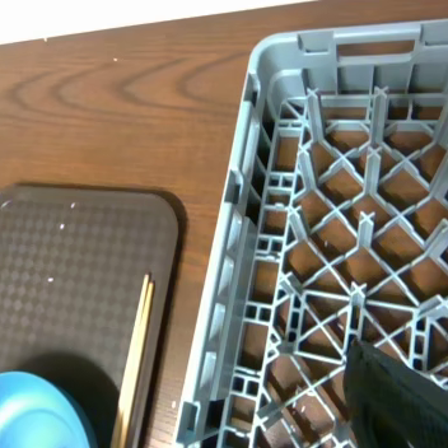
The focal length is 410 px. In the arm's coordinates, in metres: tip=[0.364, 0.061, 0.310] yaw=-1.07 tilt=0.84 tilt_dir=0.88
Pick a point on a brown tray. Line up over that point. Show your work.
Brown tray: pixel (69, 243)
Where the gripper would land: (305, 374)
Error right in the picture: about -0.267 m
Error up in the picture: about 0.152 m
Picture right, in the arm's axes = (cos(yaw), sin(yaw)) = (cos(-1.07), sin(-1.07)) = (0.480, -0.877)
Picture up, in the arm's axes = (-sin(yaw), cos(yaw)) = (0.877, 0.480)
Move = error right * picture right + error up * picture up = -0.267 * (0.480, -0.877) + 0.152 * (0.877, 0.480) = (0.005, 0.307) m
New position = tip + move = (0.364, 0.061) + (0.005, 0.307) = (0.369, 0.368) m
Distance to move = sqrt(0.005^2 + 0.307^2) = 0.307 m
Lined up before moving (within 0.02 m)? 0.307 >= 0.02, so no
